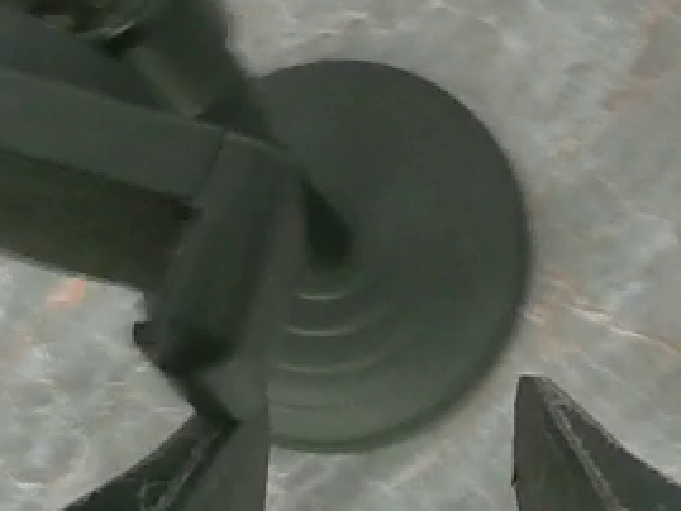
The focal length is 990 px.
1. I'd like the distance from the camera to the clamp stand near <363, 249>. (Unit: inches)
10.7 inches
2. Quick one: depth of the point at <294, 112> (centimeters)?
28.4 centimeters
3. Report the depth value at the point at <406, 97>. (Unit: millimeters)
282 millimeters
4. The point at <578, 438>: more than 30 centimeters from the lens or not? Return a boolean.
false
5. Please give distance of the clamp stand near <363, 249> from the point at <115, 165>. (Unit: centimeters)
17.7 centimeters
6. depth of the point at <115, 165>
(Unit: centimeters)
9.9 centimeters
